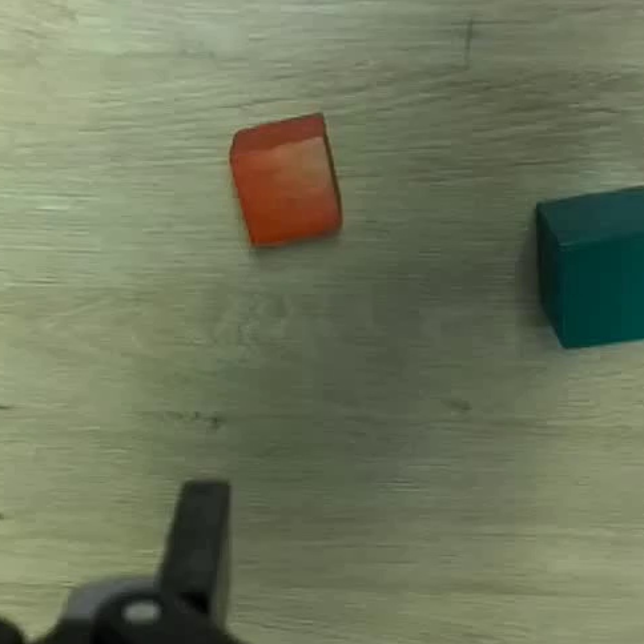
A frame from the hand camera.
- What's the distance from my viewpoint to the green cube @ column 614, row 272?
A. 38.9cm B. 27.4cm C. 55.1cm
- A
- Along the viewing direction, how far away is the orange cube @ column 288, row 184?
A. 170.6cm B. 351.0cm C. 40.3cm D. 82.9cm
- C
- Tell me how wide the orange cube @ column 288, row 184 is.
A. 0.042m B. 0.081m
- A
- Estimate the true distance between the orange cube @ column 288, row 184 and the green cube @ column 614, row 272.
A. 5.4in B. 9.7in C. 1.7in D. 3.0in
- A
